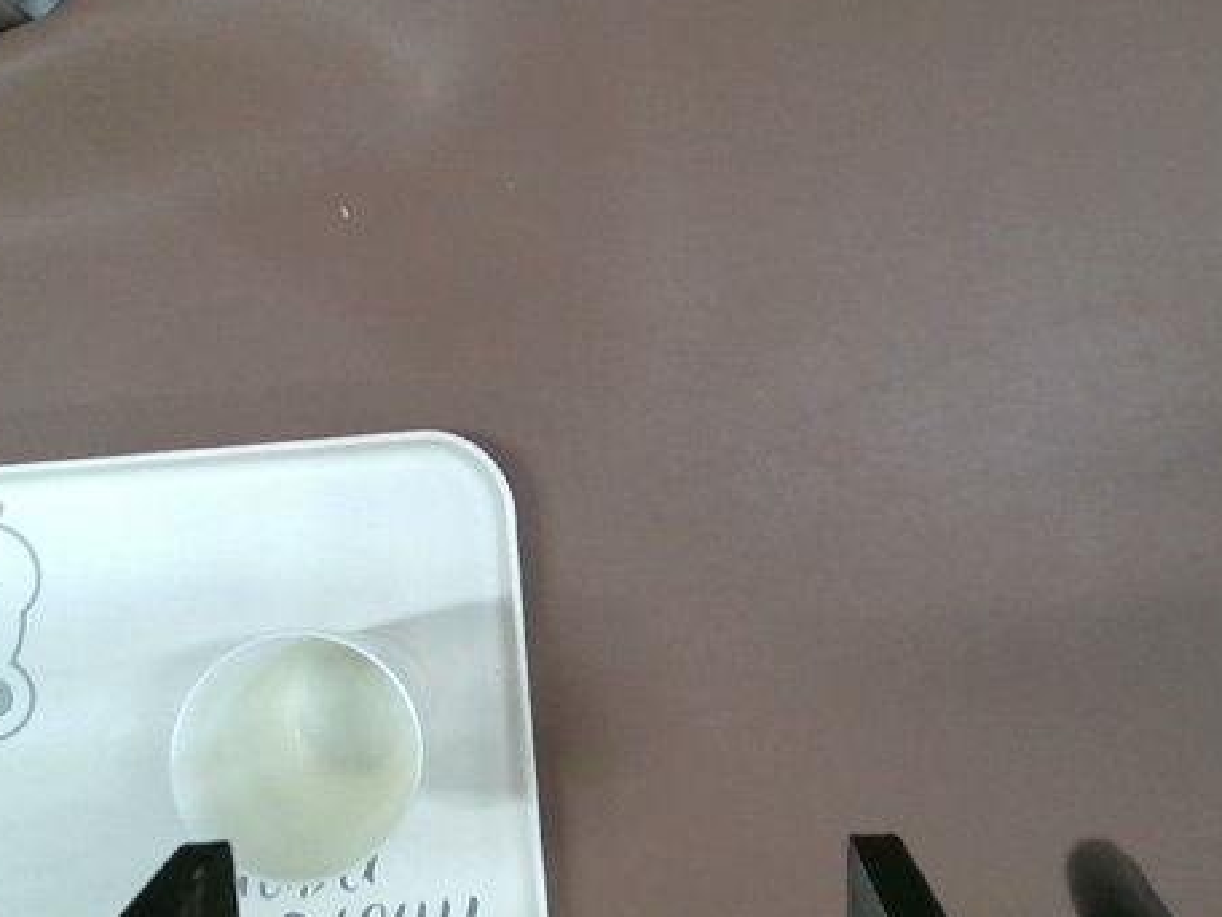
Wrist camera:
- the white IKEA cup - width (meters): 0.089
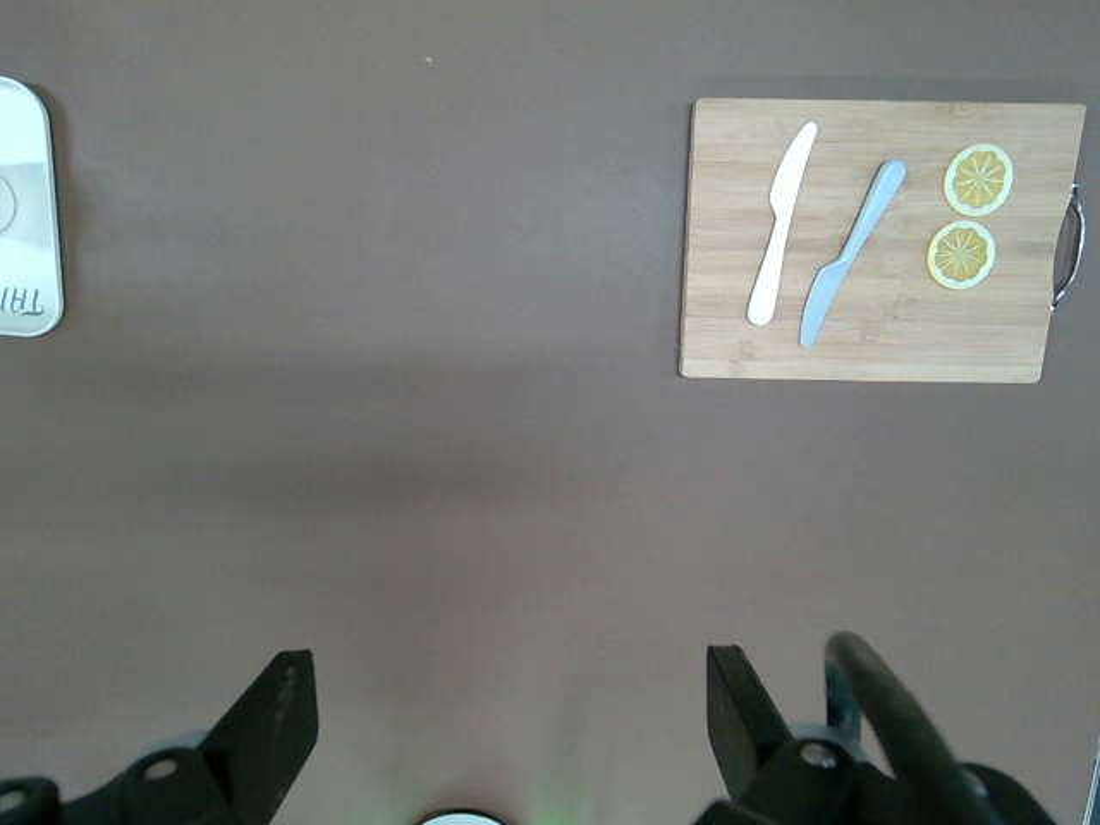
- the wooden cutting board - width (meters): 0.324
